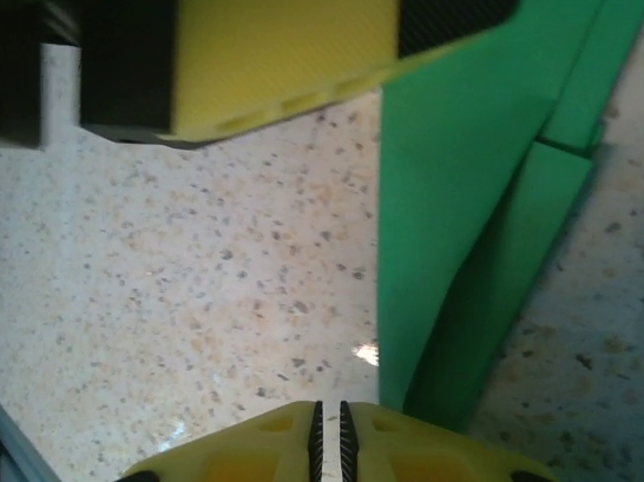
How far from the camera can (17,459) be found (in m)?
0.256

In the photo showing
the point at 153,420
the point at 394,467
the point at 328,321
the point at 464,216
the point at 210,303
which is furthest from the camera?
the point at 153,420

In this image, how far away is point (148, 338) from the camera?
0.163 meters

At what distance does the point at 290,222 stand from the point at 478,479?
0.074 meters

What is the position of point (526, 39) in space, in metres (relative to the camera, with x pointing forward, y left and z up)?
(0.078, -0.035, 0.034)

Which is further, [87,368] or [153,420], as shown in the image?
[87,368]

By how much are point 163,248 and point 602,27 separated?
13.2 cm

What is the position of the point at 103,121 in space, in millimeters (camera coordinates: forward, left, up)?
(78, 37, 20)

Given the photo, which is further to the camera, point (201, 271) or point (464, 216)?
point (201, 271)

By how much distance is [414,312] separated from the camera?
0.094 metres

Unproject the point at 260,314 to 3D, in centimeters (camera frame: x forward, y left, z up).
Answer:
(12.6, 1.7, -2.0)

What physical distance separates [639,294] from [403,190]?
4.5 centimetres

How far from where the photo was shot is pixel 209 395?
142mm

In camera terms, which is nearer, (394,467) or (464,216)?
(394,467)

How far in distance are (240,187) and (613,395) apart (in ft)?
0.323

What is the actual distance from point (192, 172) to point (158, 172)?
0.062 feet

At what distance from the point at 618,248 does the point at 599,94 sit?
0.081 ft

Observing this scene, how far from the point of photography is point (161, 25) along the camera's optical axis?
0.254 feet

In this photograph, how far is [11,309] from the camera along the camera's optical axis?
252 mm

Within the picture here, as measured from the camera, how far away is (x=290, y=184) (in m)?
0.117

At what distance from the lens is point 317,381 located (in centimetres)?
11.4

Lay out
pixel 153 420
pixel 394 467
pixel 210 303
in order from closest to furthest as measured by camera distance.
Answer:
pixel 394 467
pixel 210 303
pixel 153 420

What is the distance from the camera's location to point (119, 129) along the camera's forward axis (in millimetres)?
79
